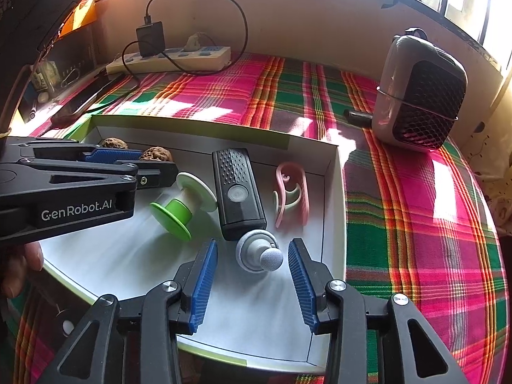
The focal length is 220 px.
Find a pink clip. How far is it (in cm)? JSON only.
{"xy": [290, 173], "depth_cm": 15.6}
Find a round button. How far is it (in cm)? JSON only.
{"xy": [237, 193], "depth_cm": 13.5}
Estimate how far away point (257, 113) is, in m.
0.231
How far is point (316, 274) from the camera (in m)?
0.085
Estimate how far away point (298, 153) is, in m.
0.164
